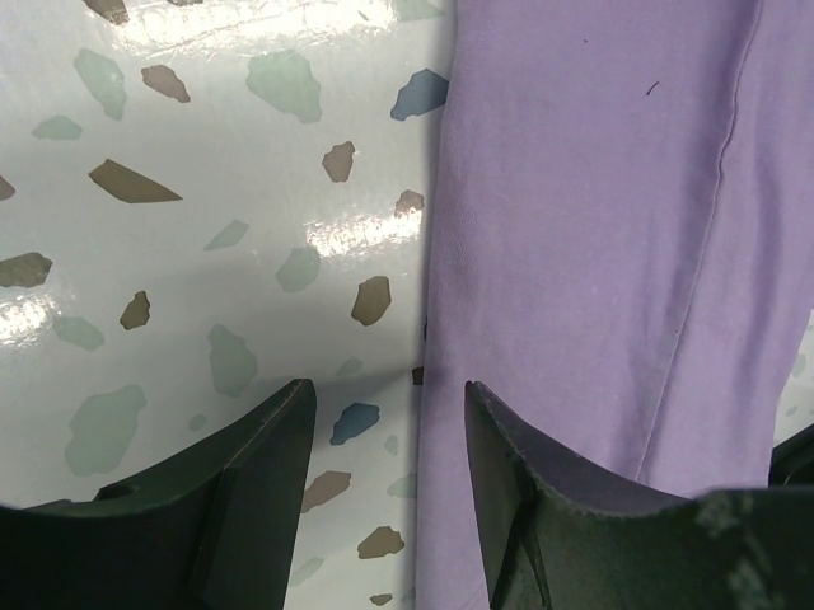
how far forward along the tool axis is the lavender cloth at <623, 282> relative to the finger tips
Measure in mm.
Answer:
60
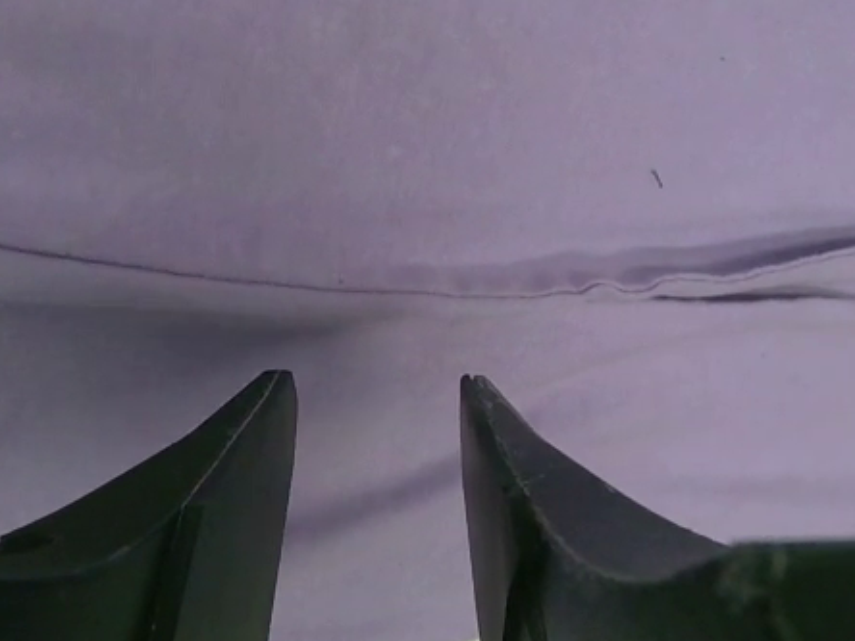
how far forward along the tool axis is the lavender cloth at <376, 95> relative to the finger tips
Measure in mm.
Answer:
55
